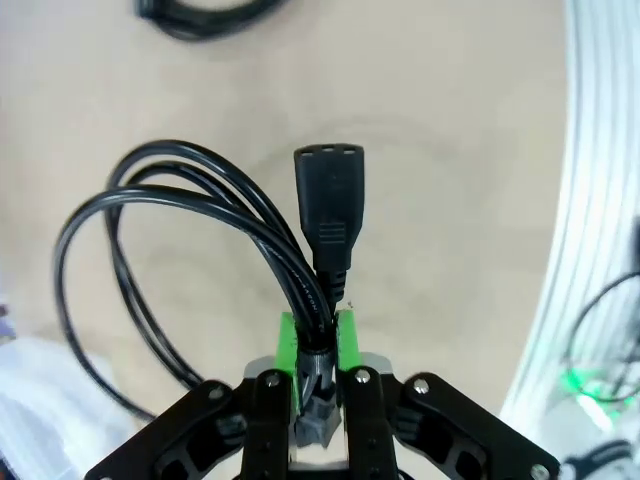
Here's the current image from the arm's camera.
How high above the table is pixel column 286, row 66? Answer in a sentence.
It's 0.0 centimeters up.
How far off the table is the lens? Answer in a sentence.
The camera is at 24.8 centimeters.
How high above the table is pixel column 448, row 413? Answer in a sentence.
Its height is 17.4 centimeters.
